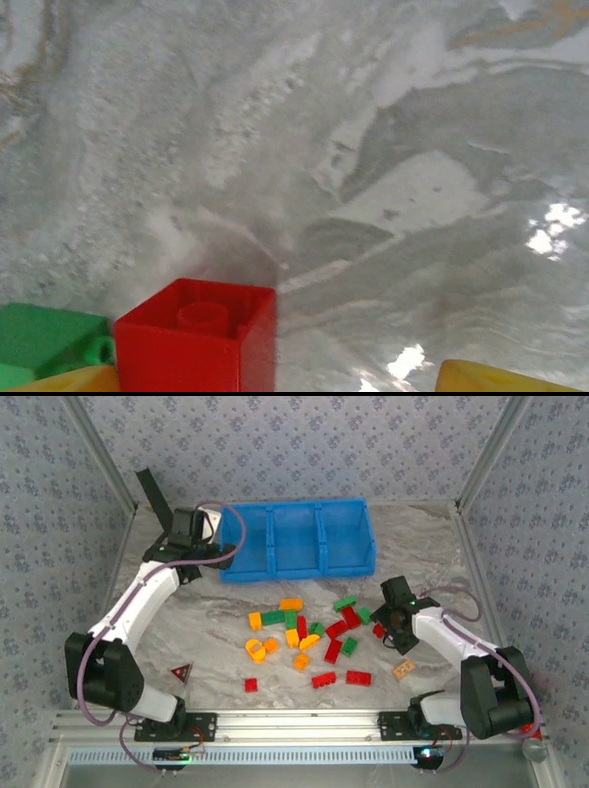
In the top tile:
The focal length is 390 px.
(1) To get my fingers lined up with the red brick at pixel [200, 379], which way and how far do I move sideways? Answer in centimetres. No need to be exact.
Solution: About 2 centimetres left.
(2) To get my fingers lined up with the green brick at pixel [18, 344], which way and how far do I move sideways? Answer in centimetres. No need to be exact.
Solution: About 7 centimetres left.
